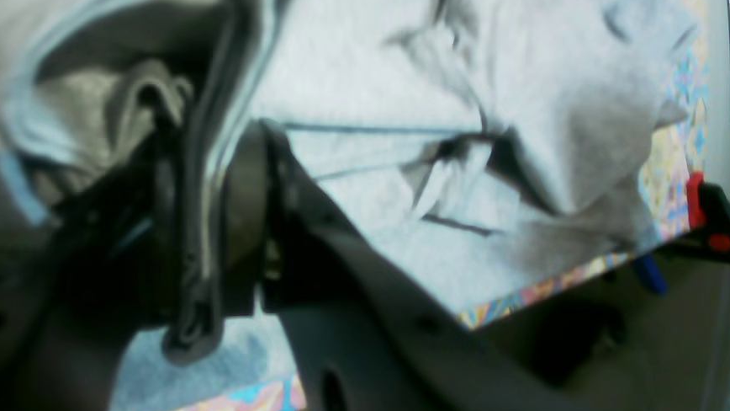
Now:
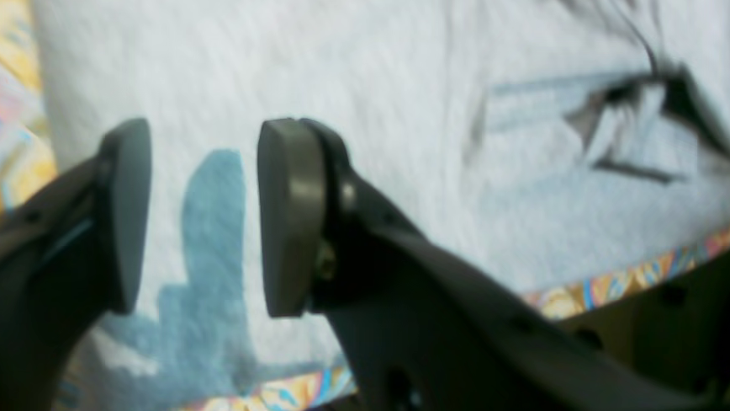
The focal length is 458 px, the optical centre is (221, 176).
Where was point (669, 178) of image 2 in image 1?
[489, 233]
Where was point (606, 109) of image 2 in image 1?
[437, 164]
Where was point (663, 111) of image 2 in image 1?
[488, 169]
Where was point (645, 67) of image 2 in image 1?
[476, 125]
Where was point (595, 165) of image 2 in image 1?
[422, 218]
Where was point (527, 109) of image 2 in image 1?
[365, 157]
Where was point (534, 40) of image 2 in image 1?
[376, 87]
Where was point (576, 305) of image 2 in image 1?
hidden
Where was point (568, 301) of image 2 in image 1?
hidden
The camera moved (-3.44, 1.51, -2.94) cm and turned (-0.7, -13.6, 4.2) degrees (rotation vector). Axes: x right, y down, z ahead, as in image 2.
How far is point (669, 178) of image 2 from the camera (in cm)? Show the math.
Same point in image 1: (489, 233)
Lens distortion: small
Without the rotation = (489, 233) rotated by (0.7, 13.6, -4.2) degrees = (666, 210)
Parallax in y = 210 - 178 = 32 px
Pixels from centre = 210 - 176 = 34 px
Depth = (focal length * move down - pixels from centre * move ahead) / parallax = (458 * 1.51 - 34 * (-2.94)) / 32 = (691.58 - (-99.96)) / 32 = 791.54 / 32 = 24.7 cm
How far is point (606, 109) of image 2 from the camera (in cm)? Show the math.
Same point in image 1: (437, 164)
Lens distortion: small
Without the rotation = (437, 164) rotated by (0.7, 13.6, -4.2) degrees = (588, 133)
Parallax in y = 133 - 109 = 24 px
Pixels from centre = 133 - 176 = -43 px
Depth = (focal length * move down - pixels from centre * move ahead) / parallax = (458 * 1.51 - (-43) * (-2.94)) / 24 = (691.58 - 126.42) / 24 = 565.16 / 24 = 23.5 cm
